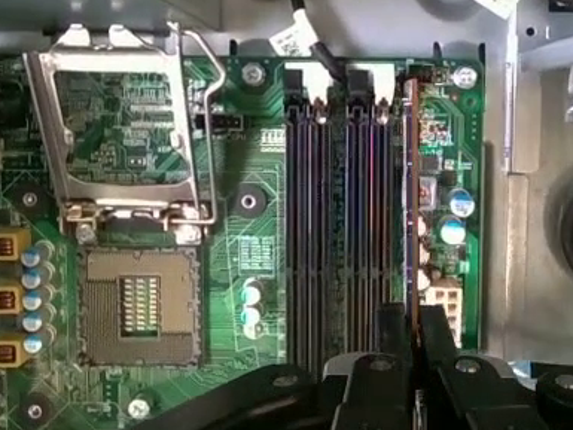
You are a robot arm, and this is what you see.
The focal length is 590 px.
Along the camera's viewing axis, the processor socket is 20 cm out.
Side to side, the width of the processor socket is about 4 cm.
The 3D distance between the processor socket at (133, 298) and the motherboard at (252, 223) comes to 5 cm.
From the viewpoint of this photo, the motherboard is 20 cm away.
